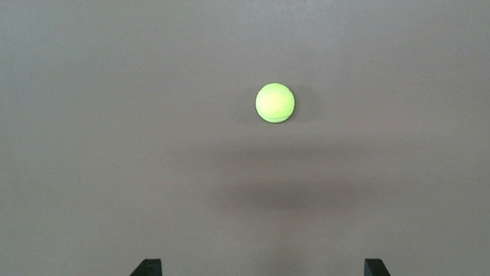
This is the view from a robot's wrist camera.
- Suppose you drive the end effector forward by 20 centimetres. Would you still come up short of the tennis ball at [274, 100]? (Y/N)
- Y.
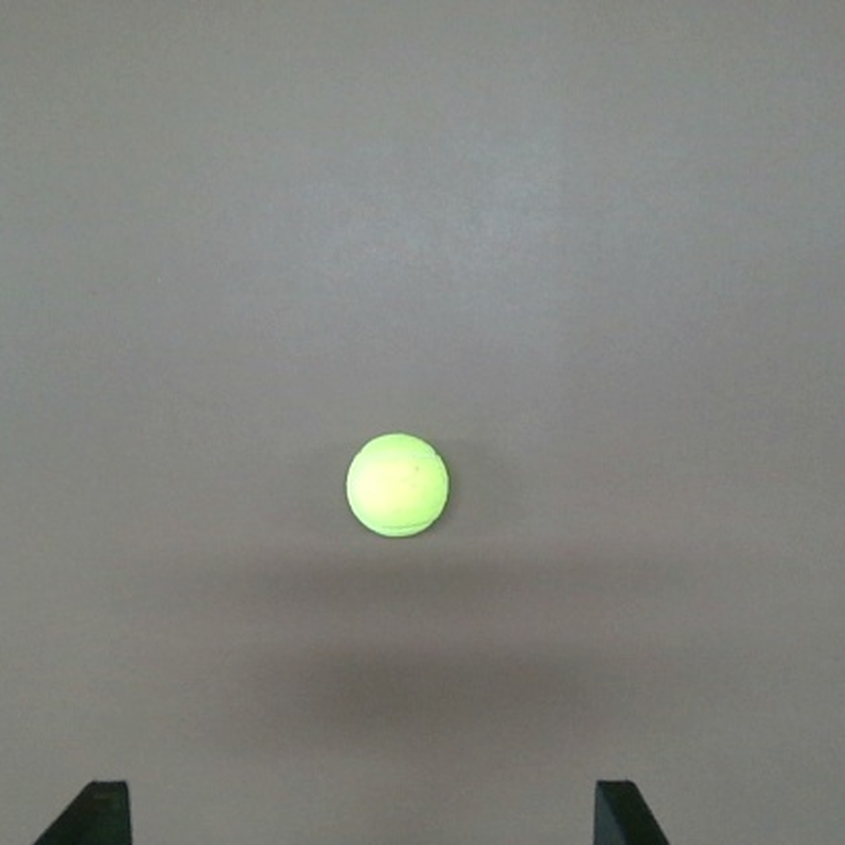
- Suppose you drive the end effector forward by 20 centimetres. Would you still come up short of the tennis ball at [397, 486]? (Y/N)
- Y.
